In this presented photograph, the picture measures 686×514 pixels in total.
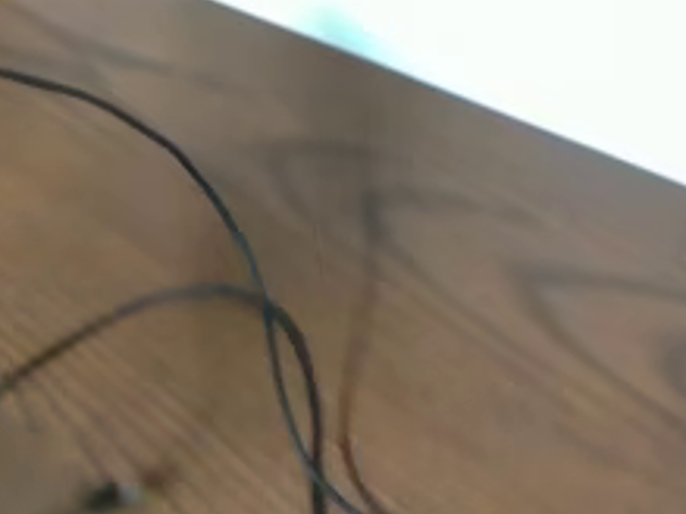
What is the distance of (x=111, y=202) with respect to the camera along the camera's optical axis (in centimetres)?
71.4

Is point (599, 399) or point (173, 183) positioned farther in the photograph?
point (173, 183)

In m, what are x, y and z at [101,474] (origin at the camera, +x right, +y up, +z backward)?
(-0.145, -0.131, -0.592)

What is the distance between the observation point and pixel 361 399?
1.952ft

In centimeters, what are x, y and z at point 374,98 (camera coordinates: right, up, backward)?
(1.9, 10.8, -72.7)

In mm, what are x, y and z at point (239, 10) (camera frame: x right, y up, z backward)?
(-83, 190, -804)

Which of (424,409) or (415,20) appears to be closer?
(424,409)

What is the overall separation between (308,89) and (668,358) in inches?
12.32

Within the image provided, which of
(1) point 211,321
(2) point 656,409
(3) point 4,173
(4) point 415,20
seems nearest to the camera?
(2) point 656,409

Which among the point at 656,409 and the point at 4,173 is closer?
the point at 656,409

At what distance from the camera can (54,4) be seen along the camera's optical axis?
851 millimetres

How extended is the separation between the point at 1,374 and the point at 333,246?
0.233 meters

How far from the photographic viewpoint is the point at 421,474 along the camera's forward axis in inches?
22.16

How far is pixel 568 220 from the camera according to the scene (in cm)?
64.3

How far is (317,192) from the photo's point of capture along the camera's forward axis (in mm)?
688

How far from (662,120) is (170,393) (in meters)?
0.328

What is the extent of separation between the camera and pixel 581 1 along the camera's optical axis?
586mm

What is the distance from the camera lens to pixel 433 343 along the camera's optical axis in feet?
2.000

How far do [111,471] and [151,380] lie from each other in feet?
0.209

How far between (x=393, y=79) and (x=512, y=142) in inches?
3.99

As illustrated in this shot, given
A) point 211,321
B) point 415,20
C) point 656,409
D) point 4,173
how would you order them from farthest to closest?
point 4,173, point 415,20, point 211,321, point 656,409

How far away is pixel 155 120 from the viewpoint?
75.3 cm

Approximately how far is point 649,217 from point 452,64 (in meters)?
0.163
